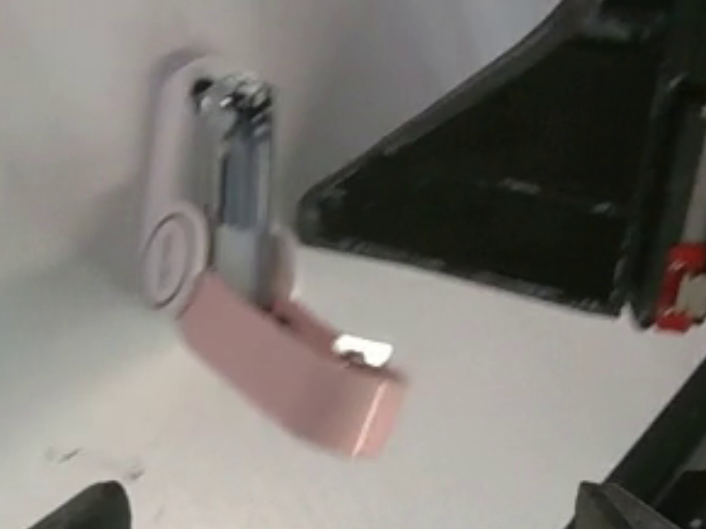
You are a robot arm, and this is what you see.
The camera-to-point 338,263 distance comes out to 28 cm.
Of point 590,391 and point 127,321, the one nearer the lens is point 127,321.
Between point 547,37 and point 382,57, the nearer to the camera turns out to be point 547,37.
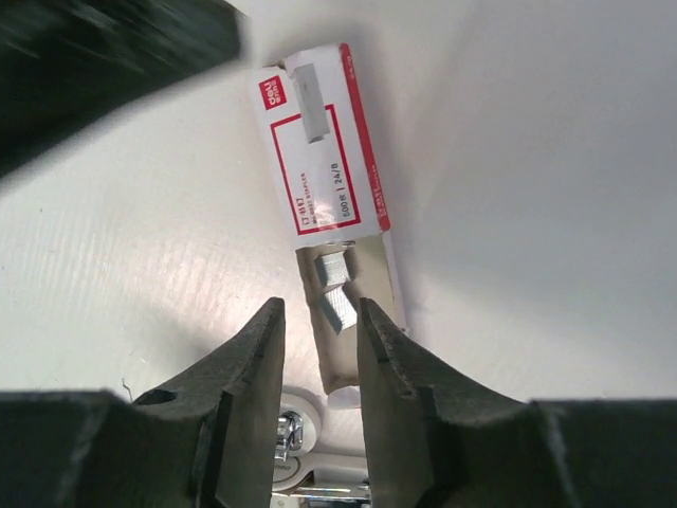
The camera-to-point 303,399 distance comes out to 21 cm.
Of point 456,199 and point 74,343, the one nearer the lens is point 456,199.
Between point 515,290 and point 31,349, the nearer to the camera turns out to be point 515,290.
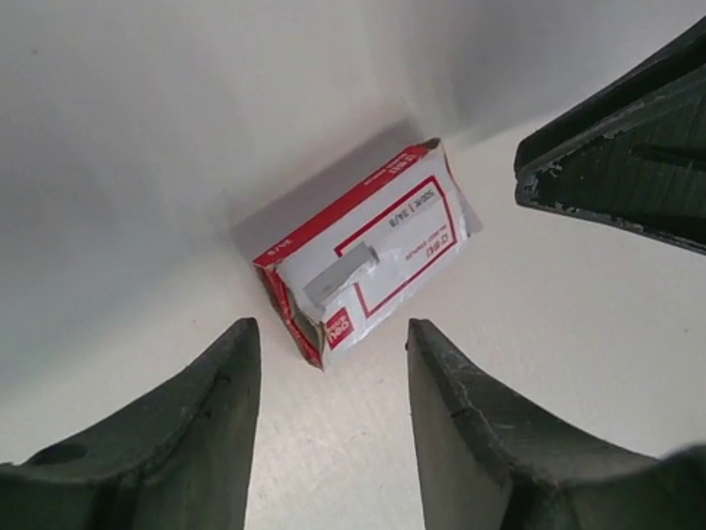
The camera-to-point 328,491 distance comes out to 20 cm.
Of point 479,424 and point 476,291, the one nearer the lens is point 479,424.
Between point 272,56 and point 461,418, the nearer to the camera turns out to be point 461,418.
